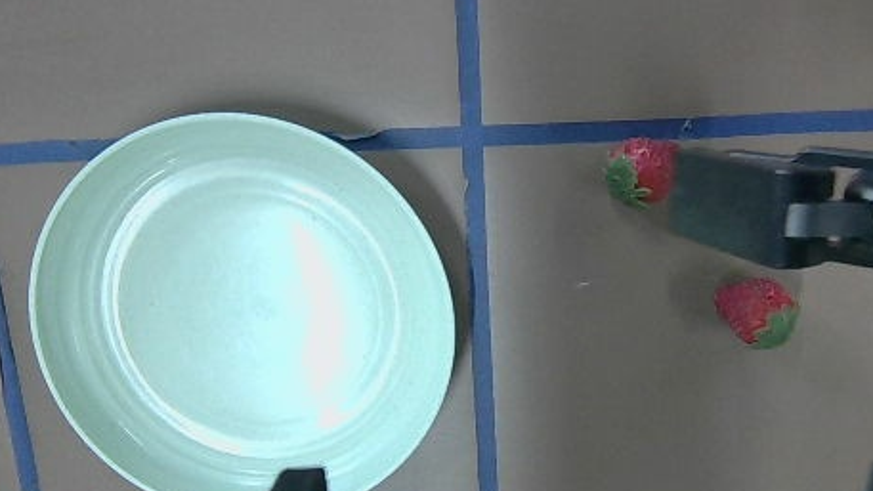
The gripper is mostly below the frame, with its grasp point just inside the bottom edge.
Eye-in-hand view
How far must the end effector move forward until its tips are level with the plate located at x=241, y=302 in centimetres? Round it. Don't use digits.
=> twenty-seven centimetres
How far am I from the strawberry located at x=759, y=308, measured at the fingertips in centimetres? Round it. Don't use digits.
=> twenty-six centimetres
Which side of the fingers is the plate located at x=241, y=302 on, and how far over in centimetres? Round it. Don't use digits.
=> left sixteen centimetres
